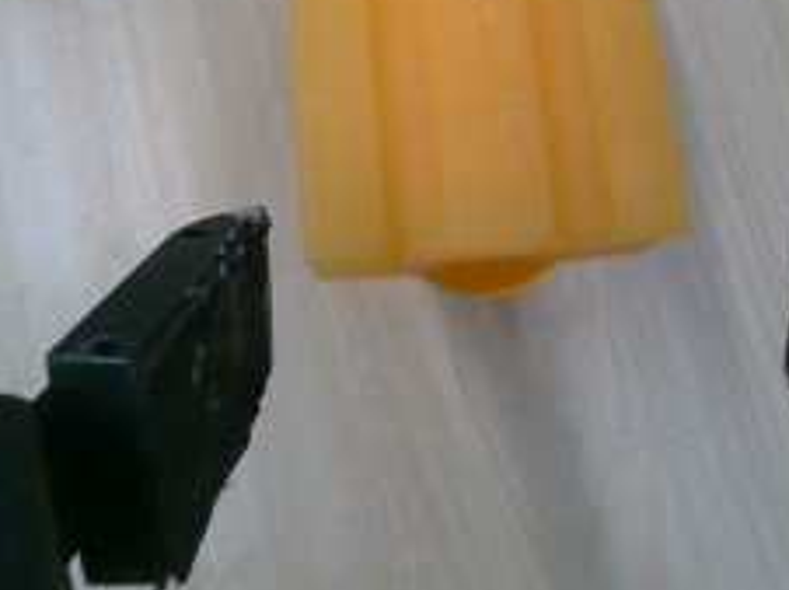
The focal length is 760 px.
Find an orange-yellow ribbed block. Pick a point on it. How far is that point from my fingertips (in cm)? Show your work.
Where the fingertips would meet: at (516, 242), depth ≈ 11.2 cm
Orange-yellow ribbed block: at (490, 169), depth ≈ 13.7 cm
Ahead = object depth - fingertip depth = 13.7 - 11.2 = 2.5 cm
Right of the fingertips ≈ -0.3 cm
Down from the fingertips ≈ -1.2 cm
Total distance = sqrt(ahead^2 + right^2 + down^2) = sqrt(2.5^2 + (-0.3)^2 + (-1.2)^2) = 2.8 cm
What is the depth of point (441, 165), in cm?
13.6
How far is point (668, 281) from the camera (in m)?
0.227
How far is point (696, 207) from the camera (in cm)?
23.2
